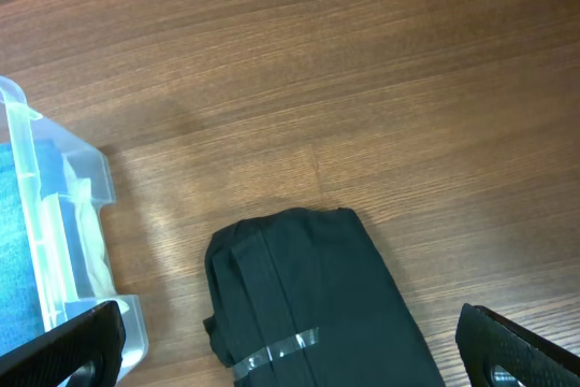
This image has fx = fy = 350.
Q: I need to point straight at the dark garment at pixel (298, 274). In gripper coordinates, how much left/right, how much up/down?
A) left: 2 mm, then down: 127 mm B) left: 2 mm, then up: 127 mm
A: A
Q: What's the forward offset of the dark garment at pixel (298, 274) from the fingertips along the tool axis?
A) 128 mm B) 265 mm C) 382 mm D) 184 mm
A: D
